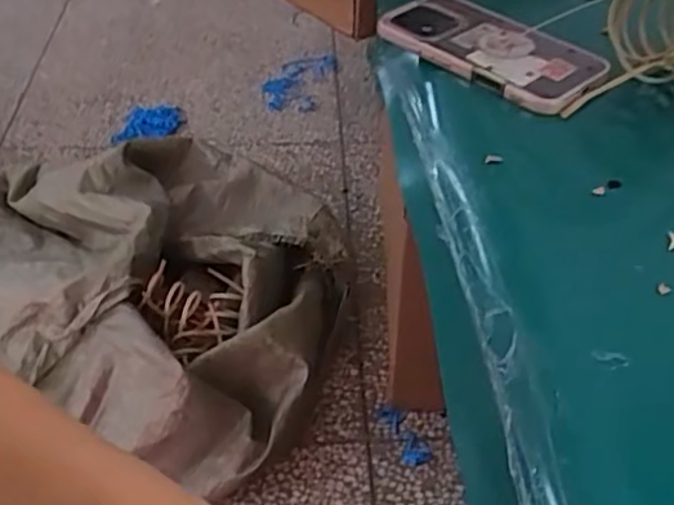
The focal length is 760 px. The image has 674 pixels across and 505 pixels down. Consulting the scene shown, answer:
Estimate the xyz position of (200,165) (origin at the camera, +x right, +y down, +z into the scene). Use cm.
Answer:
(-26.0, -16.6, 145.5)

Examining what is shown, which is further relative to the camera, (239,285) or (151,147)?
(151,147)

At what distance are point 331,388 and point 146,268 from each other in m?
0.366

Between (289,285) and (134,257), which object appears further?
(289,285)

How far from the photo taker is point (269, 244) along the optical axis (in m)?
1.340

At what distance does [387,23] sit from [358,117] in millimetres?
1241

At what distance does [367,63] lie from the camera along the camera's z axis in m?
1.912

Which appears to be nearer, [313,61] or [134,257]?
[134,257]

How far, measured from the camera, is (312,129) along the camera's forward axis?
1.875 m

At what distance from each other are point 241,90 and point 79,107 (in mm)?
449

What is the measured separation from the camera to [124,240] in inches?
52.07

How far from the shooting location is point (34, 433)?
10.08 inches

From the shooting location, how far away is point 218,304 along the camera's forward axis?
4.086 ft

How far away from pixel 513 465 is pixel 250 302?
3.144 feet

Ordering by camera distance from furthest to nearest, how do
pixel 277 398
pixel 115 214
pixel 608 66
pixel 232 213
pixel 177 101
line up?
pixel 177 101 → pixel 232 213 → pixel 115 214 → pixel 277 398 → pixel 608 66

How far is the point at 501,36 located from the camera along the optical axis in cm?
54.0

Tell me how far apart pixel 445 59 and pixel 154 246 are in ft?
2.728

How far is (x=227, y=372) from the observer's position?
115.6 cm

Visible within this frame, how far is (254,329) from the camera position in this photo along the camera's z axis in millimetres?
1173

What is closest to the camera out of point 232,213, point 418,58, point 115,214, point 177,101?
point 418,58

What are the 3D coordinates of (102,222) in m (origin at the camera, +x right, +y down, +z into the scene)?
(-0.408, -0.052, 1.328)

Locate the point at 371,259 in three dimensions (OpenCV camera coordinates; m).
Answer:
(0.072, 0.015, 1.568)

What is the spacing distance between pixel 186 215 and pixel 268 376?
0.415m
